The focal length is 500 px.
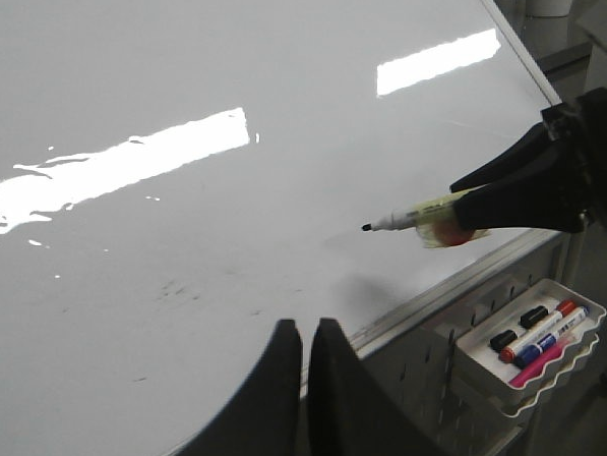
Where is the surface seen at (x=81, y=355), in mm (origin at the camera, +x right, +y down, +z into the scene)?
(-134, 77, 308)

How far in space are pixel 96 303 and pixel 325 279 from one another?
16.5 cm

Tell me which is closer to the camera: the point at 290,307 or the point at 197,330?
the point at 197,330

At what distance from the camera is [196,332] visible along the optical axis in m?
0.339

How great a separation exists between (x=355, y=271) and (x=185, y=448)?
1.127 ft

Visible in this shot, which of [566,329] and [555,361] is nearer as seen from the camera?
[555,361]

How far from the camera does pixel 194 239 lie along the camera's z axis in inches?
14.21

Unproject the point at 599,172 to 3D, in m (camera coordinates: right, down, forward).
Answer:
(0.166, -0.031, 0.282)

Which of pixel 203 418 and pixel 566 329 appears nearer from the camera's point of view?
pixel 203 418

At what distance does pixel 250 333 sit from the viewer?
0.353 meters

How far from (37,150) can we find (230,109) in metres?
0.146

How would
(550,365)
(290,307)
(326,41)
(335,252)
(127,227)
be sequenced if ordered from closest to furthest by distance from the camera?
(127,227), (290,307), (335,252), (326,41), (550,365)

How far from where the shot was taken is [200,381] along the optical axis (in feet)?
1.081

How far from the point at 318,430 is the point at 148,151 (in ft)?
1.043

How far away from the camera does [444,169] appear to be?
489mm

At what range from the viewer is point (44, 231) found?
323 mm

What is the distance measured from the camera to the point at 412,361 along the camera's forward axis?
0.539 metres

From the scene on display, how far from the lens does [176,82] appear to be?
0.399m

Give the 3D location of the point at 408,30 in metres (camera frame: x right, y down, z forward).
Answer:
(0.112, -0.212, 0.534)

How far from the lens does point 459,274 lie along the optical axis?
1.466 ft

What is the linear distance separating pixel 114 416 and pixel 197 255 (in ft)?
0.369

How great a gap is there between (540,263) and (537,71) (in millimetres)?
246

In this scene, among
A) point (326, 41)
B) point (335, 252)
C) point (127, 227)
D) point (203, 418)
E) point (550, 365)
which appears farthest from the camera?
point (550, 365)
